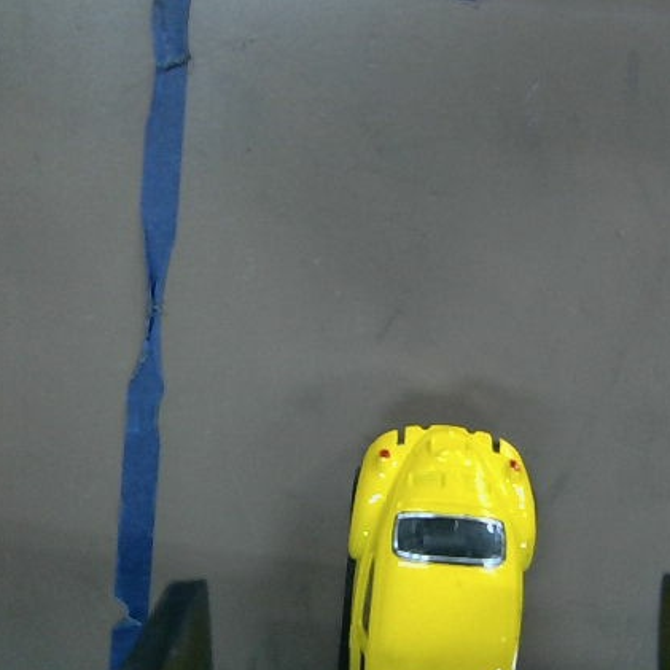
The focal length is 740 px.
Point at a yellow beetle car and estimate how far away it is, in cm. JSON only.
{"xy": [441, 540], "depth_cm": 16.8}
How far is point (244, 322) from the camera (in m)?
0.20
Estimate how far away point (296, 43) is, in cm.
19.2
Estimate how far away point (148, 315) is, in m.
0.20
